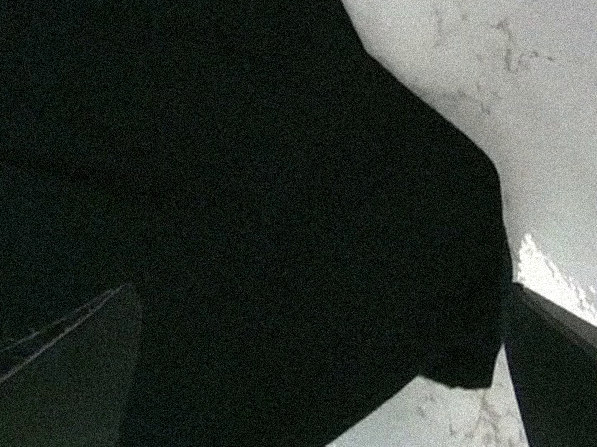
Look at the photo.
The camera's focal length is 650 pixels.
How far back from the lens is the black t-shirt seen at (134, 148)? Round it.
31cm
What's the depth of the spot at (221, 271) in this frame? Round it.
30cm
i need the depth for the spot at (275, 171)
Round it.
30cm
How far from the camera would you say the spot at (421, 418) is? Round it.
29cm
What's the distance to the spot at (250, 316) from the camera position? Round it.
30cm
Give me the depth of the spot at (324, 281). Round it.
29cm
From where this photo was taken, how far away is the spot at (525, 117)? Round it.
27cm
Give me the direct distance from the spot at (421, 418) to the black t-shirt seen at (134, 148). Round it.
18cm
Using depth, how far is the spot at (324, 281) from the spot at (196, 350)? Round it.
7cm
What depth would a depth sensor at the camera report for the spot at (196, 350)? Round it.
31cm
